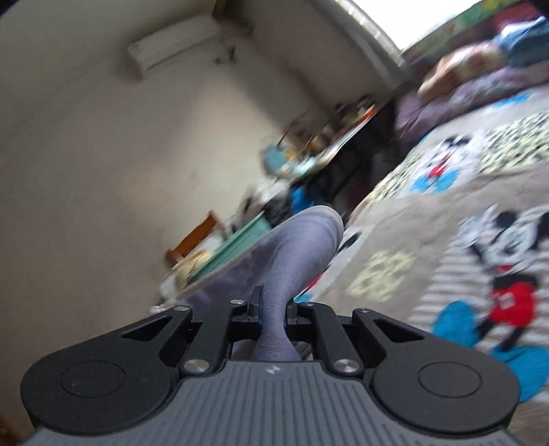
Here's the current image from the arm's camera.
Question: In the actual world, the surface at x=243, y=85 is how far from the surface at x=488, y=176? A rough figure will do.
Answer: about 193 cm

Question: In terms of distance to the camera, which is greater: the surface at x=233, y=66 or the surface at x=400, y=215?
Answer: the surface at x=233, y=66

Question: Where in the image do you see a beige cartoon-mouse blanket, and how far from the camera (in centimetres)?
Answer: x=429, y=240, 49 cm

